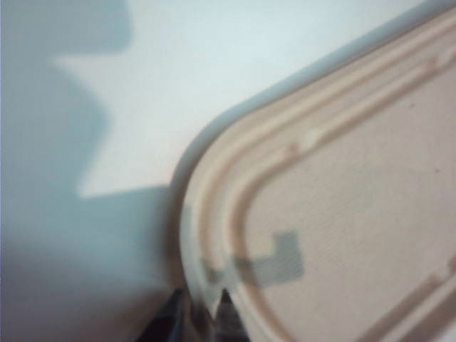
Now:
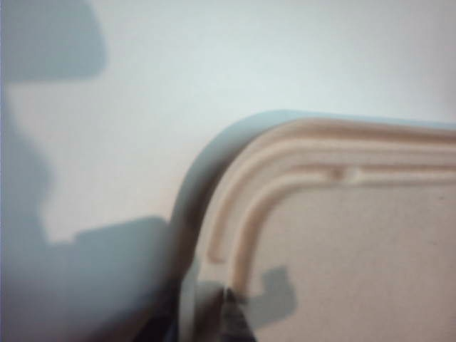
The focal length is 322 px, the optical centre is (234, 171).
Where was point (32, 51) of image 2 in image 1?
out of view
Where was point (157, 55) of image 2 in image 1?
out of view
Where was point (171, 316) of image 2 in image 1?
on the gripper
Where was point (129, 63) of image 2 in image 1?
out of view
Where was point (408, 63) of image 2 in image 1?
out of view
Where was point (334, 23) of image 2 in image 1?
out of view
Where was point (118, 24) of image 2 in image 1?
out of view
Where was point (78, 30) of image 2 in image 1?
out of view
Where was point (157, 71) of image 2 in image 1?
out of view
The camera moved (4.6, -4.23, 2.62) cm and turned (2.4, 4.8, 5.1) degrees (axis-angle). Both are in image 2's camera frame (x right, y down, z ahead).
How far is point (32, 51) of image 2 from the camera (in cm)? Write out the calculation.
Match in image 1: out of view, so can't triangulate
Estimated depth ≈ 8.5 cm
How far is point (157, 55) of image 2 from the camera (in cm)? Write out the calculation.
Match in image 1: out of view, so can't triangulate
Estimated depth ≈ 9.8 cm
